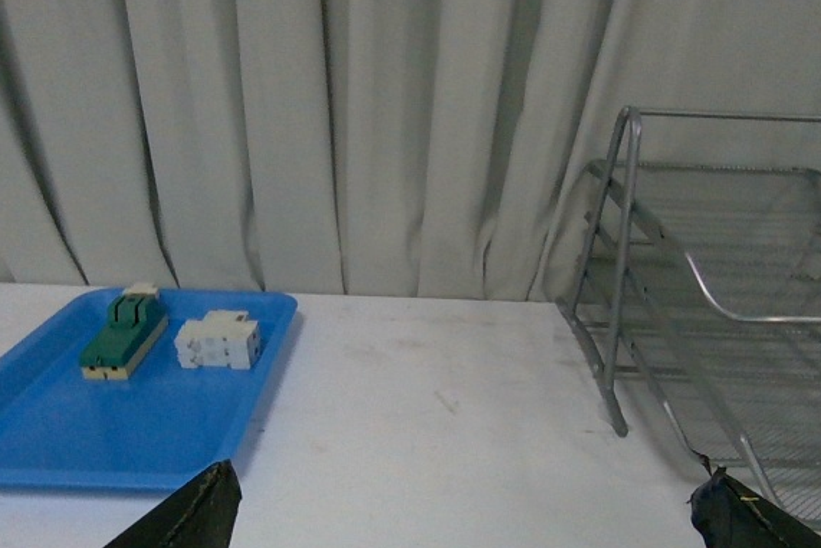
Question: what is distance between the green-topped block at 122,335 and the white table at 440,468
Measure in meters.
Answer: They're about 0.359 meters apart.

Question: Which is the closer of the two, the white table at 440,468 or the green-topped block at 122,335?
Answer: Closer: the white table

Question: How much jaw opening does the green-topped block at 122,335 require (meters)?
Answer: The green-topped block at 122,335: about 0.054 meters.

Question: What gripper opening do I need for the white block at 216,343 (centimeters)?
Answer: Roughly 8.4 centimeters.

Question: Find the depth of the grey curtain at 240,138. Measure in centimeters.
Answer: Roughly 64.4 centimeters from the viewpoint.

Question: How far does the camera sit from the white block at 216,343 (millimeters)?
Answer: 584 millimeters.

